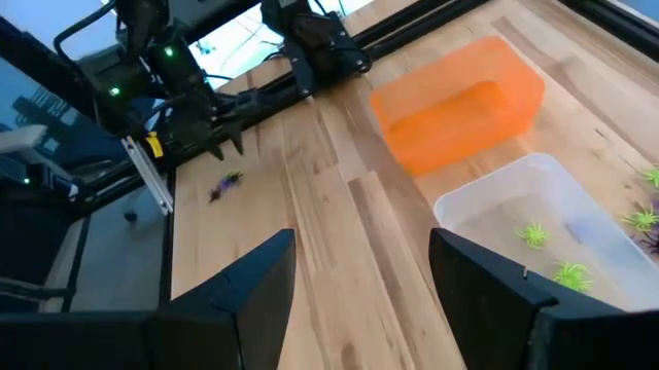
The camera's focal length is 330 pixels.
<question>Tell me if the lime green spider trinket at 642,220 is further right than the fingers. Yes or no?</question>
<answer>Yes</answer>
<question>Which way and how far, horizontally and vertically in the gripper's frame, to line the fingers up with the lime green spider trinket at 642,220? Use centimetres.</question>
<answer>Right 28.8 centimetres, down 9.0 centimetres</answer>
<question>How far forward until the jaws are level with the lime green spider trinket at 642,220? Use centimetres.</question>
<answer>19.5 centimetres</answer>
